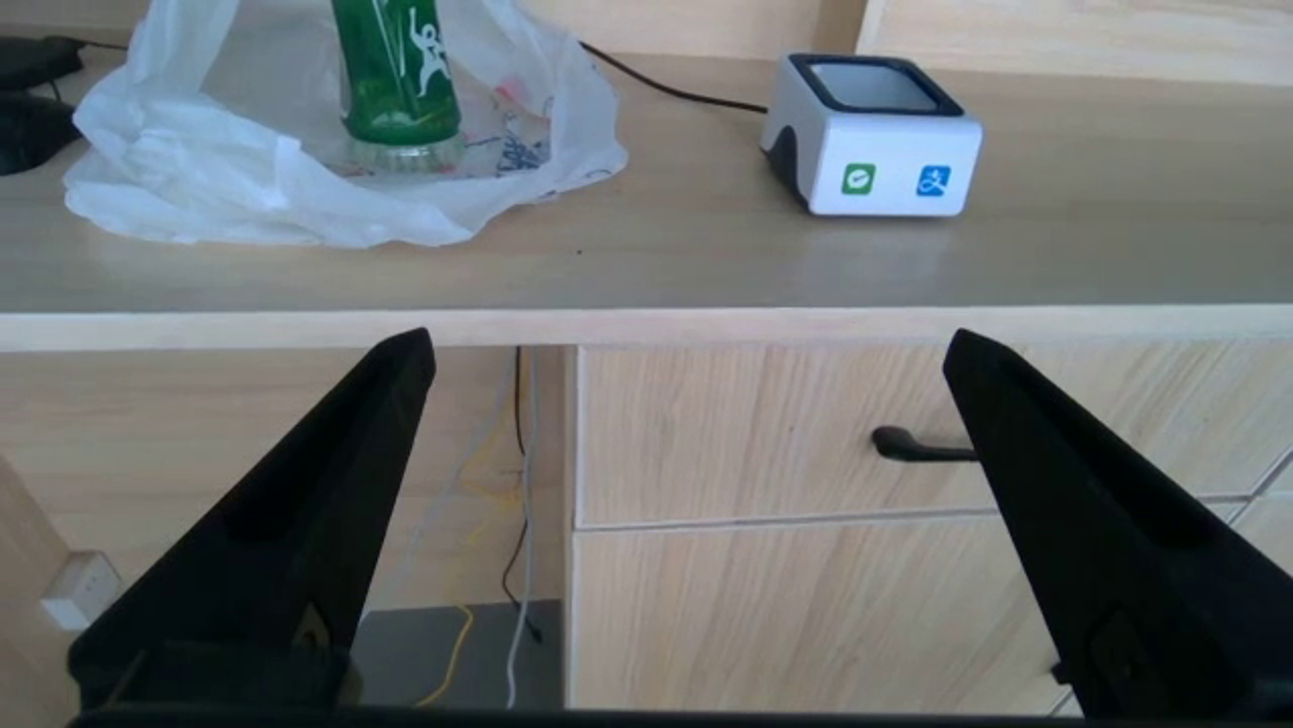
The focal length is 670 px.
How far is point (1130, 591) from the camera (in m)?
0.078
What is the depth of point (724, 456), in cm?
37.1
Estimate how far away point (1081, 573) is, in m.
0.087
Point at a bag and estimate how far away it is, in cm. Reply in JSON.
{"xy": [217, 162], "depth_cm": 26.2}
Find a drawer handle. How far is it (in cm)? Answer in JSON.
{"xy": [900, 447], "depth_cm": 36.7}
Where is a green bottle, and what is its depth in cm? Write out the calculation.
Pixel: (401, 102)
Endpoints: (349, 89), (451, 79)
Size in pixels = sqrt((451 - 349)^2 + (89 - 79)^2) = 102 px
Real size ≈ 5.7 cm
Depth = focal length * real size / size in pixels = 670 * 5.7 / 102 = 37.4 cm
